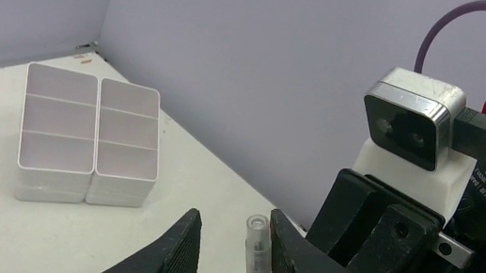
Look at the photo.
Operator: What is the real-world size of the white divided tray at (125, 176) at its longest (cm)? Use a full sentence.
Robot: The span of the white divided tray at (125, 176) along its longest direction is 19.4 cm.
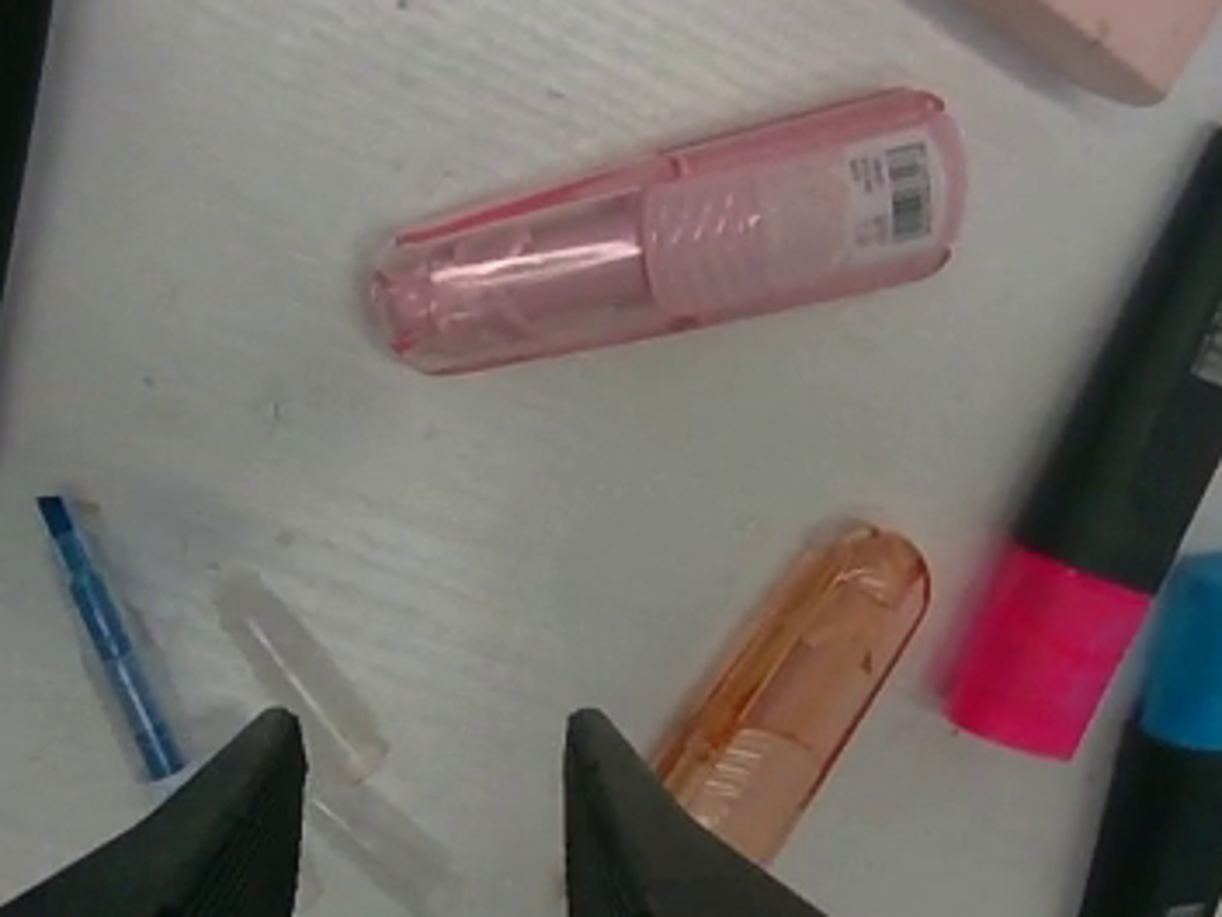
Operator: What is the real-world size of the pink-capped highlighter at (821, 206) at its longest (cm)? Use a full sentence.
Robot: The span of the pink-capped highlighter at (821, 206) along its longest direction is 8.5 cm.
